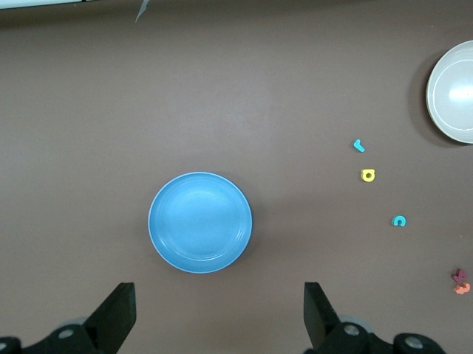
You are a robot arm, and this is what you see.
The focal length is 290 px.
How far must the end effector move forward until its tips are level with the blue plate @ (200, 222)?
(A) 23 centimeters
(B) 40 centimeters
B
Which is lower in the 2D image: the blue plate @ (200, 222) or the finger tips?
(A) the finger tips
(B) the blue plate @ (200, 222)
A
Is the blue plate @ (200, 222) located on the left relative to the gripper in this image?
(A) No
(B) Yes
B
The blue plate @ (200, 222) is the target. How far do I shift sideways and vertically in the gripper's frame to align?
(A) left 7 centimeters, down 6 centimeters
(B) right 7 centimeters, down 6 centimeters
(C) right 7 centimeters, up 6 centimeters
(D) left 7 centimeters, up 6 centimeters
A
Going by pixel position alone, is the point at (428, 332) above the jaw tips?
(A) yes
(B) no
B
